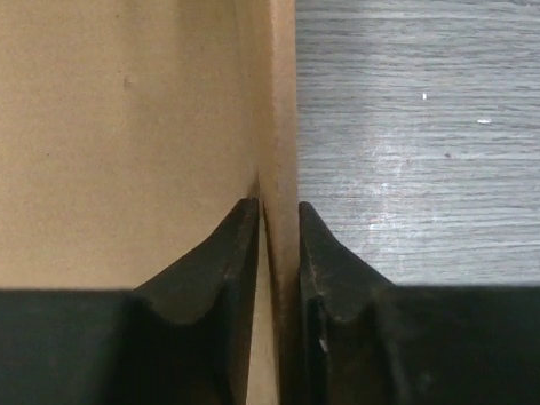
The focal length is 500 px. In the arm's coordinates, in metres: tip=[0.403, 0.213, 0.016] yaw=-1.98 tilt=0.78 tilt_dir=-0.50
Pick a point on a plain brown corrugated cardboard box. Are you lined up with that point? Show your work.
Plain brown corrugated cardboard box: at (49, 20)
Spot straight below the gripper: (270, 209)
Gap right in the image: about -0.062 m
Gap up in the image: about 0.056 m
Image right, in the arm's axes = (cos(yaw), sin(yaw)) = (cos(-1.98), sin(-1.98)) = (-0.398, -0.917)
Image up, in the arm's axes = (-sin(yaw), cos(yaw)) = (0.917, -0.398)
Move = gap right * image right + gap up * image up = -0.062 * (-0.398, -0.917) + 0.056 * (0.917, -0.398) = (0.076, 0.035) m
New position = tip + move = (0.403, 0.213) + (0.076, 0.035) = (0.479, 0.248) m
Distance to move = sqrt(0.076^2 + 0.035^2) = 0.084 m
Lined up (within 0.02 m)? 0.084 >= 0.02, so no
